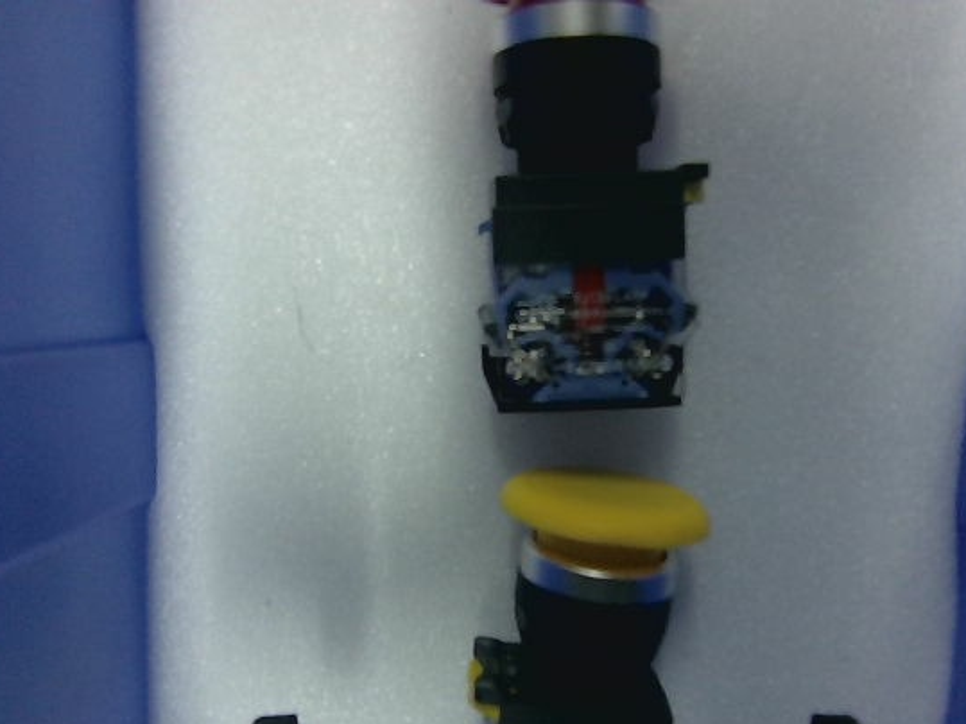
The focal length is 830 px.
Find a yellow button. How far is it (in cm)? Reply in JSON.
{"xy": [610, 509], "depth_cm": 15.1}
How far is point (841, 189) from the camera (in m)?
0.171
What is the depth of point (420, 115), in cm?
17.0
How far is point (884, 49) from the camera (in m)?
0.167
